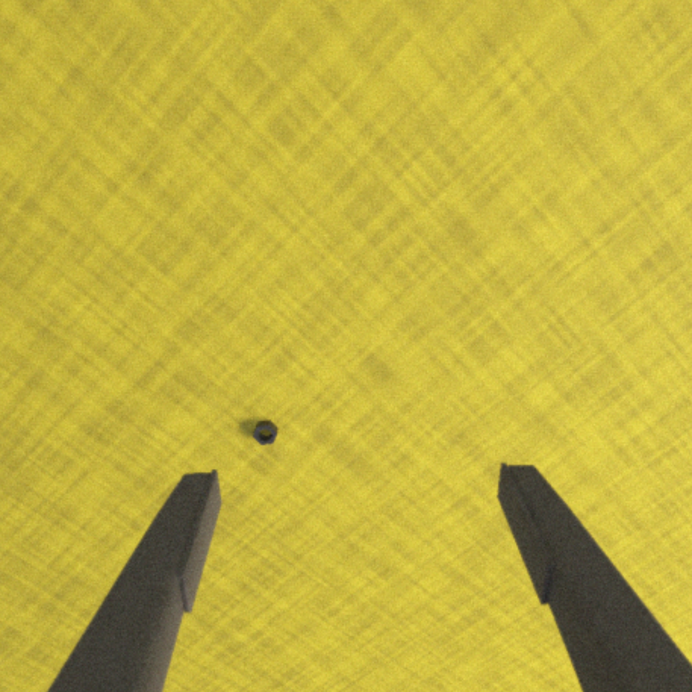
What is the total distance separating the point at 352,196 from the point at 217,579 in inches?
7.93

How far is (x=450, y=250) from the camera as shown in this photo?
224mm

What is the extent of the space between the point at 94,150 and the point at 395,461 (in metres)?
0.178

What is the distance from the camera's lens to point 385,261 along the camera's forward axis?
0.737 feet

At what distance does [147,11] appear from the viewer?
0.188 metres

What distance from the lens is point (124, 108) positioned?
0.199 meters

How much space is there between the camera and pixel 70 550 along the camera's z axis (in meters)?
0.275

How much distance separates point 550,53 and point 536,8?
0.59 inches

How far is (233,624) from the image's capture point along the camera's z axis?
0.299 m

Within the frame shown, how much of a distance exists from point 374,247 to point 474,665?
0.247 m

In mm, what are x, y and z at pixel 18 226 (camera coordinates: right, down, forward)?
(-124, -45, 214)

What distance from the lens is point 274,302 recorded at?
0.229 metres

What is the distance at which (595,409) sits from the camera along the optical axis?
0.255m

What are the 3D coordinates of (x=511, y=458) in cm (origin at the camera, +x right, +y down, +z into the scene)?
(7.7, 5.2, 26.3)

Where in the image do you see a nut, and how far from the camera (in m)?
(265, 438), 0.251 m
